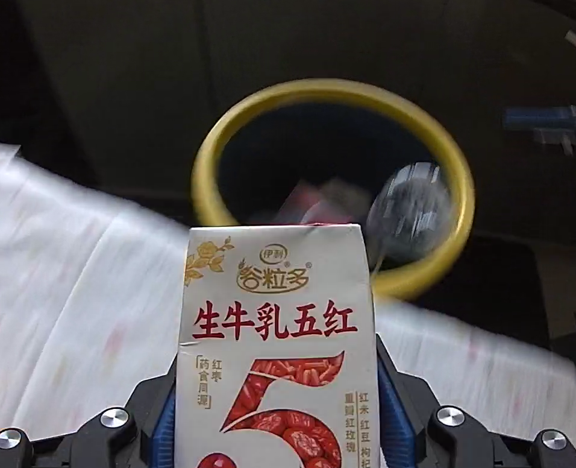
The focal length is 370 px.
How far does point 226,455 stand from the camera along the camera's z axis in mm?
76

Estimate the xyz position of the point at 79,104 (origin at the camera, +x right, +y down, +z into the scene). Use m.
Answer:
(-0.483, -0.311, 0.732)

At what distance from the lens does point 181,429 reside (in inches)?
3.13

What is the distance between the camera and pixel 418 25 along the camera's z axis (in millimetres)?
520

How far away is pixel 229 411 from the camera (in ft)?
0.267

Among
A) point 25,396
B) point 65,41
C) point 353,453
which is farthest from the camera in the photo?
point 65,41

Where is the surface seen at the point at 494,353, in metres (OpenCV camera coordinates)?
(0.110, 0.061, 0.167)

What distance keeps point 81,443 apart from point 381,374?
0.078 meters

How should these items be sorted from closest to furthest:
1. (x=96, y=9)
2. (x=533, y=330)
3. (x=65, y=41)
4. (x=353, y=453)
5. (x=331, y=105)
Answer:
(x=353, y=453), (x=331, y=105), (x=96, y=9), (x=65, y=41), (x=533, y=330)

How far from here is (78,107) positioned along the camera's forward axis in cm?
74.2

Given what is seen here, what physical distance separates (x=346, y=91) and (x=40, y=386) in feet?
1.158

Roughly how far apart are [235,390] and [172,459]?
0.025 meters

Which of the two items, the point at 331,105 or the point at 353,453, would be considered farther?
the point at 331,105

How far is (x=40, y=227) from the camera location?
19.9cm

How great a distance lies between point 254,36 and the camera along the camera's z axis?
58.1 cm

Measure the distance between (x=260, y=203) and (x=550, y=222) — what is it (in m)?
0.953

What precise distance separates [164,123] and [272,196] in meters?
0.511

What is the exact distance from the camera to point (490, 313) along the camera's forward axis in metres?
0.891

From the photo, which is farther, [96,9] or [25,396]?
[96,9]

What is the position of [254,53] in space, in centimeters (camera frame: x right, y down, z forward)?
(-5.8, -32.6, 61.3)

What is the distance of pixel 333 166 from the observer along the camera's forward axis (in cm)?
42.1

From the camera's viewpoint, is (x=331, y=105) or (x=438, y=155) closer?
(x=438, y=155)

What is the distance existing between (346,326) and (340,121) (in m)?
0.318
